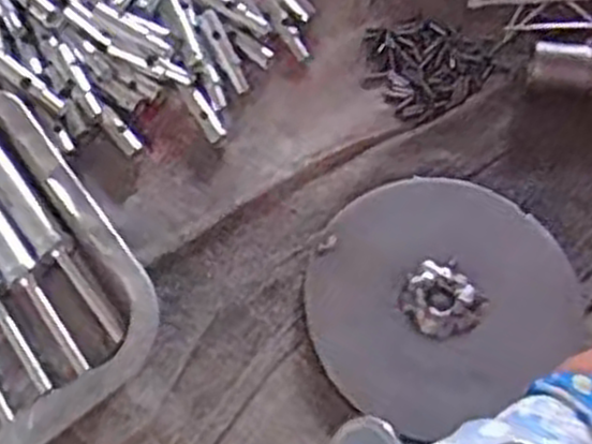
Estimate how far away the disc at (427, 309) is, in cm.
40.9
